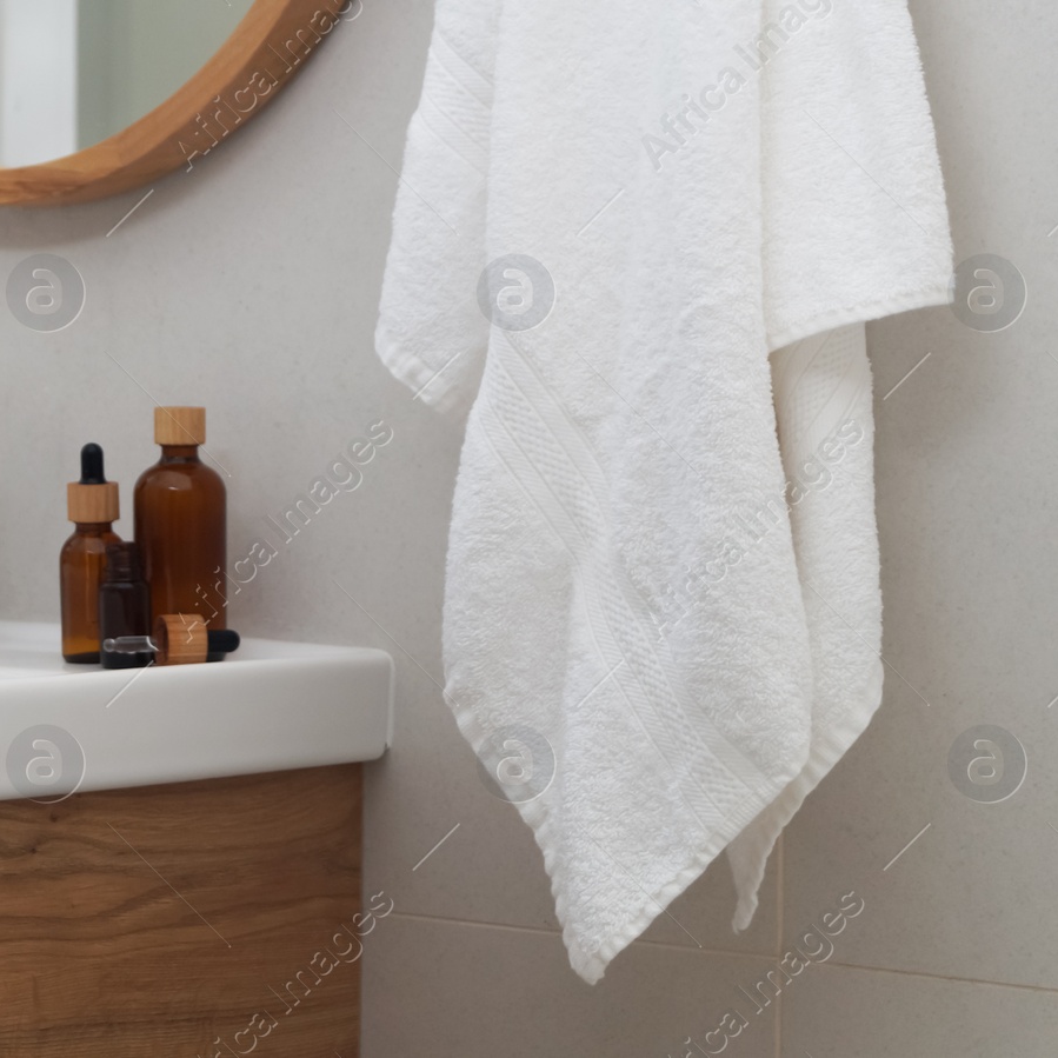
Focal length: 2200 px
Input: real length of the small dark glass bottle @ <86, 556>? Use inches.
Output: Around 4.0 in, longest side.
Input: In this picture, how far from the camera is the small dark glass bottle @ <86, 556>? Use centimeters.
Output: Approximately 101.6 cm.
